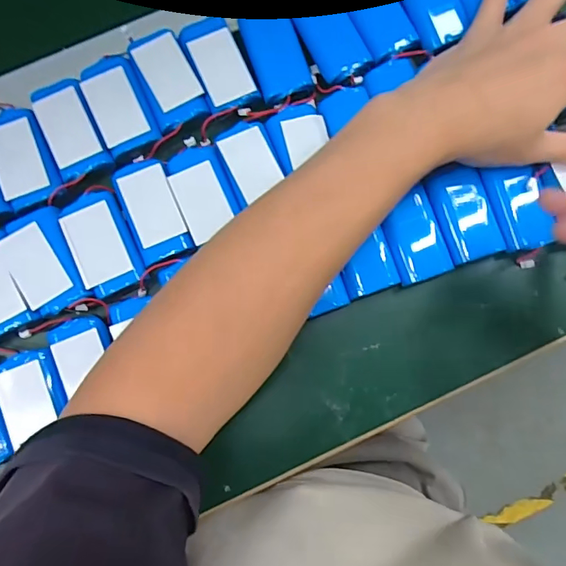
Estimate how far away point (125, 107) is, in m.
0.305
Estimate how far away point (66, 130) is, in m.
0.304
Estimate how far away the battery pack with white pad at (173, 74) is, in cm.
31.2
